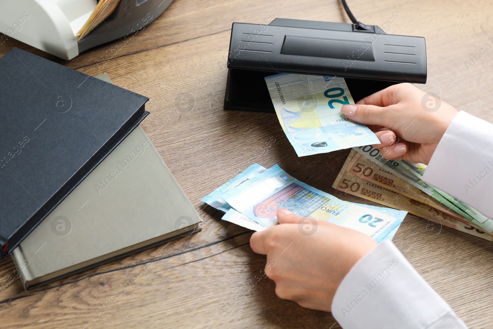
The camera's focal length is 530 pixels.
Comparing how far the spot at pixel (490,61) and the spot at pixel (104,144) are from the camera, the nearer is the spot at pixel (104,144).
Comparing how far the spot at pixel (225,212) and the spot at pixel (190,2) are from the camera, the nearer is the spot at pixel (225,212).
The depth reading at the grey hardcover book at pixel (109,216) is forty-two centimetres.
